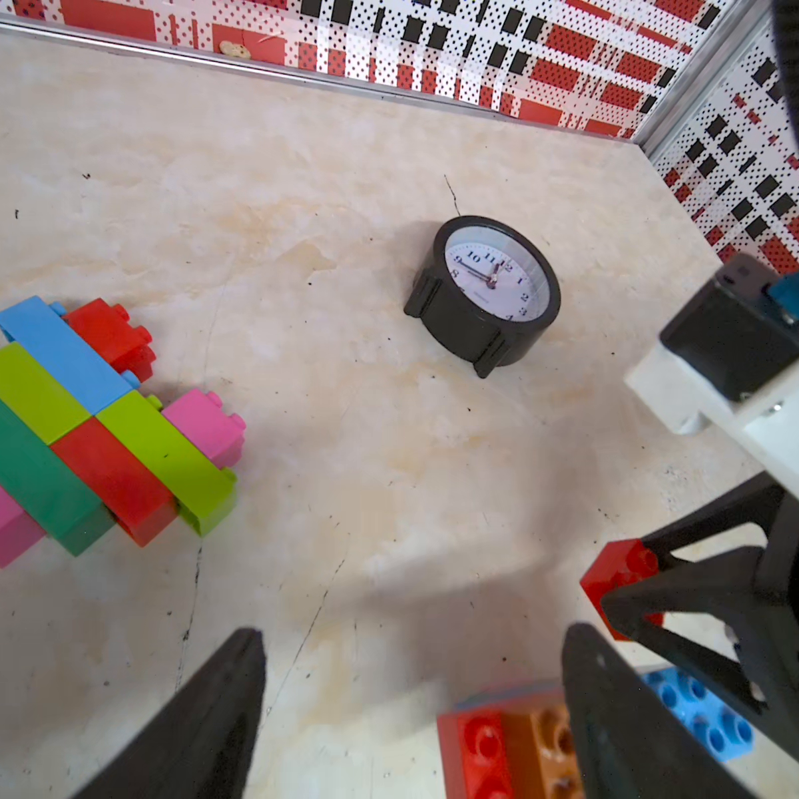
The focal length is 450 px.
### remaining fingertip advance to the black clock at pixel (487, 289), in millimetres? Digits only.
267

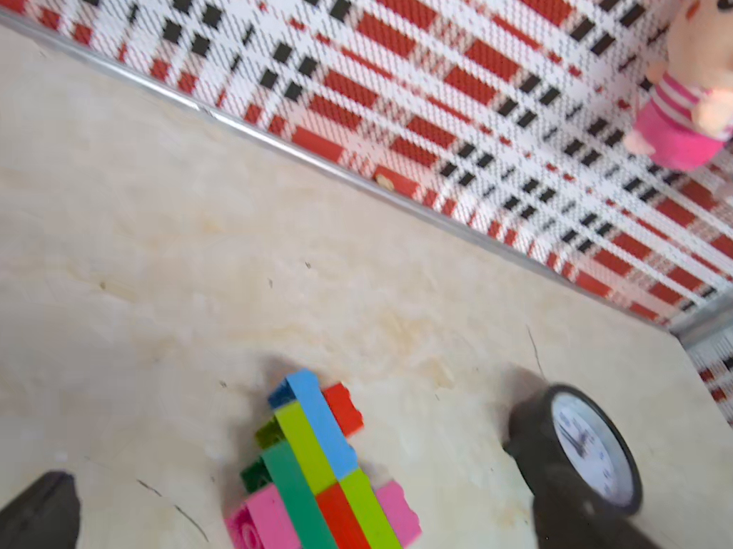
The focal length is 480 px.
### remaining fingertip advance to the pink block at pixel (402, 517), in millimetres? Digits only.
121

